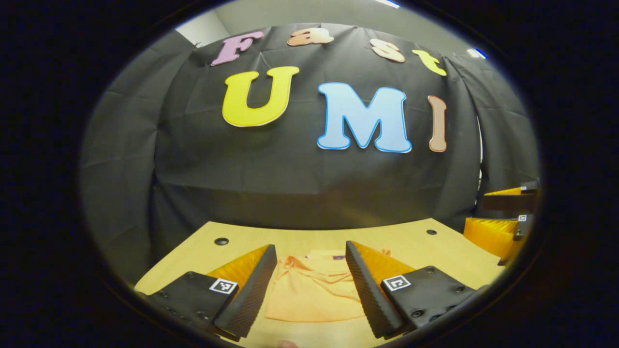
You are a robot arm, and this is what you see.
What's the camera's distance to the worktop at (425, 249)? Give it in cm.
40.1
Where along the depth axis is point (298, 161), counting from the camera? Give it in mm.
595
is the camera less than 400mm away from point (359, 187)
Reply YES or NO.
NO.
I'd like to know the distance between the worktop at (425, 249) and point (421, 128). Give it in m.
0.610
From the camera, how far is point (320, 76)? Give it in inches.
22.0
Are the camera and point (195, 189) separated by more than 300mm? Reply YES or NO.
YES.
